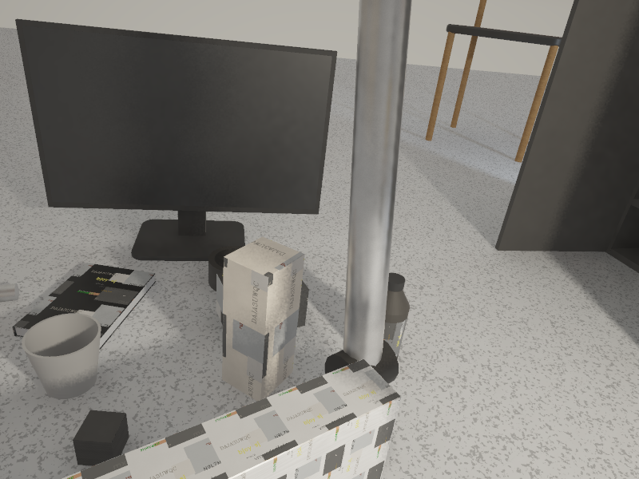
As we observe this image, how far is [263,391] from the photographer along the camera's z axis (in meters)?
0.596

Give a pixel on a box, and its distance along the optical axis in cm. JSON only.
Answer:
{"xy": [260, 315], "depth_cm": 53.9}

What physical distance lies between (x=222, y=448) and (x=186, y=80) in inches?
26.45

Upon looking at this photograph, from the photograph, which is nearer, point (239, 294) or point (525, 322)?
point (239, 294)

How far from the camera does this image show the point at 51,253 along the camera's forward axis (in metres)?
0.866

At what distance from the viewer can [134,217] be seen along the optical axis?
1036 millimetres

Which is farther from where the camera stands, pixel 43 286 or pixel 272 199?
pixel 272 199

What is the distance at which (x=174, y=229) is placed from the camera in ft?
3.227

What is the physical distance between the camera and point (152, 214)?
3.477 ft

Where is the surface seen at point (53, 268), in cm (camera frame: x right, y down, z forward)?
(-47.8, 5.2, 82.3)

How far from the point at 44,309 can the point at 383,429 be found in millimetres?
560

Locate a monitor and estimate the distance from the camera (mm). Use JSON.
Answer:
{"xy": [177, 128], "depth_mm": 851}

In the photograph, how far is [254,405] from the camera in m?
0.367

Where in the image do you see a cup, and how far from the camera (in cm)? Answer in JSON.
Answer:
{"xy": [62, 341], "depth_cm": 60.2}

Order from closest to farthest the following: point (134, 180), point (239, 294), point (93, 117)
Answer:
point (239, 294) < point (93, 117) < point (134, 180)

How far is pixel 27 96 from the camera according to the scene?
6.332ft

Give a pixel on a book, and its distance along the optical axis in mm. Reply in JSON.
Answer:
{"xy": [93, 298], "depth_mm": 730}

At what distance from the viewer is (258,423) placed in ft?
1.157

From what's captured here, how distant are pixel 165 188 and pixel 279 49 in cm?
34.1

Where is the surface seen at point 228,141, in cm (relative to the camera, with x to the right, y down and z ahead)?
(-17.4, -18.8, 87.8)

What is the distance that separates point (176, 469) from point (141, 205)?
686 mm
